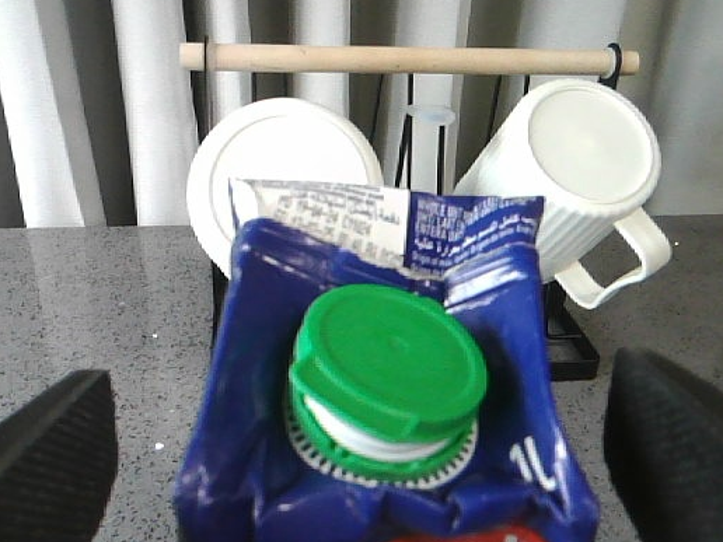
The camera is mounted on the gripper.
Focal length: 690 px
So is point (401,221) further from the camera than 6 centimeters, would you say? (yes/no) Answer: yes
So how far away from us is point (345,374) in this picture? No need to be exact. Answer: It's roughly 10 centimeters from the lens.
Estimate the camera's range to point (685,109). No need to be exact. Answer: Around 56 centimeters.
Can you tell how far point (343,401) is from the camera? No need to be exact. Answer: Maybe 10 centimeters.
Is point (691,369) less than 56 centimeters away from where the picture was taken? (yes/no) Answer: yes
